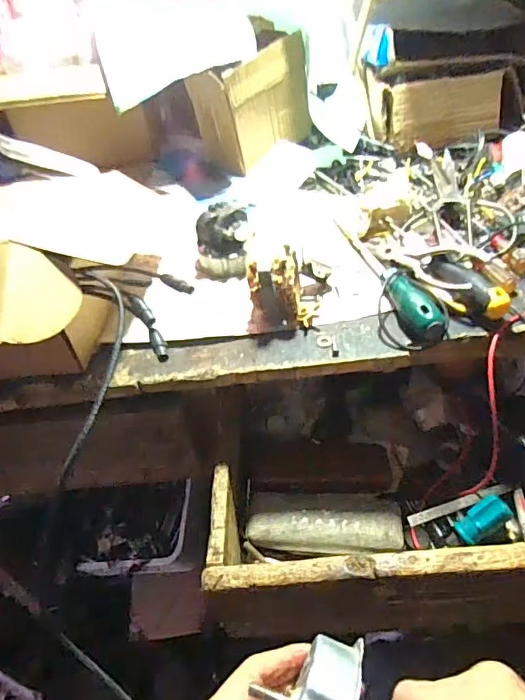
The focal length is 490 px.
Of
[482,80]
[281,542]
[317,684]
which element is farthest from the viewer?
[482,80]

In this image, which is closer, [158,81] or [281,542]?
[281,542]

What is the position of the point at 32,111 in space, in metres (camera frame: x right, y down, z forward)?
(-0.347, -0.361, 0.747)

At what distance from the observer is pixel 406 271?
500 millimetres

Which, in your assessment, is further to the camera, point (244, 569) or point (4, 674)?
point (4, 674)

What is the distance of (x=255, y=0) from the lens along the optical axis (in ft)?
2.724

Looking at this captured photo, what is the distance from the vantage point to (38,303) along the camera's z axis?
15.02 inches

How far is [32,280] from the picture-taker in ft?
1.246

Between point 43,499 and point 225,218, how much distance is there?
59.4 centimetres

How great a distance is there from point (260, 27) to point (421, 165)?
1.011ft

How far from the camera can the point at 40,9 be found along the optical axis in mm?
736

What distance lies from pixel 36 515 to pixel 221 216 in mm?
632

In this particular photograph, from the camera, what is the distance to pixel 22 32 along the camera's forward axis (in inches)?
28.78

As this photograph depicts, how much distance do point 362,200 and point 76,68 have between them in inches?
19.14

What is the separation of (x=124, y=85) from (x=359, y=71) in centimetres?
35.8

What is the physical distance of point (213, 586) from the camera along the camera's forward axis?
39.5cm

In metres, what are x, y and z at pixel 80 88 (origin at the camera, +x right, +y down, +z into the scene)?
(-0.273, -0.391, 0.740)

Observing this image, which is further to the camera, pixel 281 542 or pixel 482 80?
pixel 482 80

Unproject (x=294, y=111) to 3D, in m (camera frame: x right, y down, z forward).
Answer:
(0.047, -0.345, 0.715)

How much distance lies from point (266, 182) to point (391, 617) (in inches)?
32.89

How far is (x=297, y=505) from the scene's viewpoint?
0.522 m

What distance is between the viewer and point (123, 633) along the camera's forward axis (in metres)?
0.890

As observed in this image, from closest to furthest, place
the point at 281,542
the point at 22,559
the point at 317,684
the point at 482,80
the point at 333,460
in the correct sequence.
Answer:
the point at 317,684 → the point at 281,542 → the point at 333,460 → the point at 482,80 → the point at 22,559
